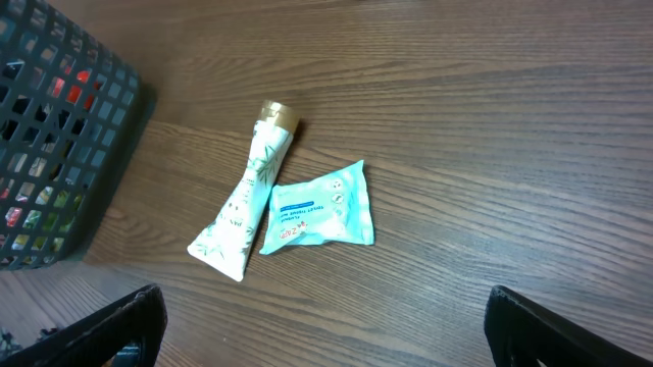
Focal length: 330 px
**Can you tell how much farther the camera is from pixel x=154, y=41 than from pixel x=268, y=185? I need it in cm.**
25.3

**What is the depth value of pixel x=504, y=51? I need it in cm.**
33.0

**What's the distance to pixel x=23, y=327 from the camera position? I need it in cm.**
56.5

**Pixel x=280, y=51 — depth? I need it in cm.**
47.5

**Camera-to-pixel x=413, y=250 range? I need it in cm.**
31.4

